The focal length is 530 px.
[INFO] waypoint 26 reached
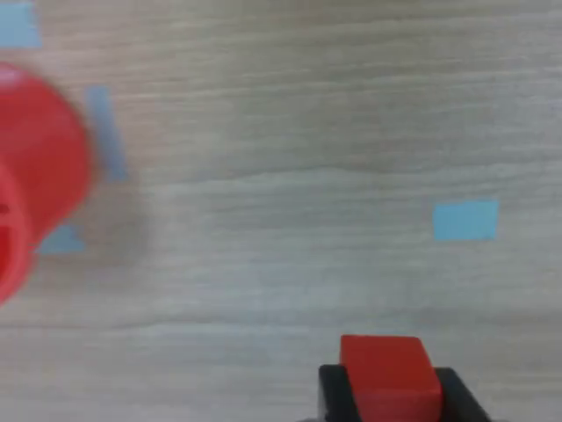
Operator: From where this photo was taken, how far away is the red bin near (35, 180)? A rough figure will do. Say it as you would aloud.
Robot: Nineteen centimetres.
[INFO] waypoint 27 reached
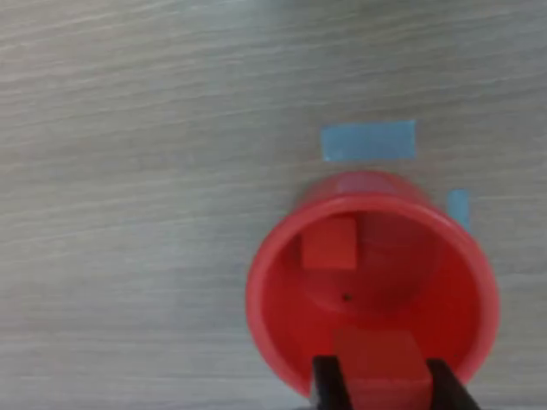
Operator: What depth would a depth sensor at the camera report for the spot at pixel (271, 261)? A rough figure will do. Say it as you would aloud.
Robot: Nineteen centimetres.
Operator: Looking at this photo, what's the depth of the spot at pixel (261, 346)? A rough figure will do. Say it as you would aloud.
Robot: Twenty centimetres.
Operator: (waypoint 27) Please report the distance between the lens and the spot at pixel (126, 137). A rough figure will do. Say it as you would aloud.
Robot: Twenty-seven centimetres.
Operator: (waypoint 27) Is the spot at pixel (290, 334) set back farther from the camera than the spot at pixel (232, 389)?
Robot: No.
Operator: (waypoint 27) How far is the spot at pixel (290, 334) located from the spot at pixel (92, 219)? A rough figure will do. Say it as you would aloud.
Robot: Thirteen centimetres.
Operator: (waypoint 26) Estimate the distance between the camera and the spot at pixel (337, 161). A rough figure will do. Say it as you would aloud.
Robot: Twenty-four centimetres.
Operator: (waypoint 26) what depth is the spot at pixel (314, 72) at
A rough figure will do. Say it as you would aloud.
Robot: Twenty-two centimetres.
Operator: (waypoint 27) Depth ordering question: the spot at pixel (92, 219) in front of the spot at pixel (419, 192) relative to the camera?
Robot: No.
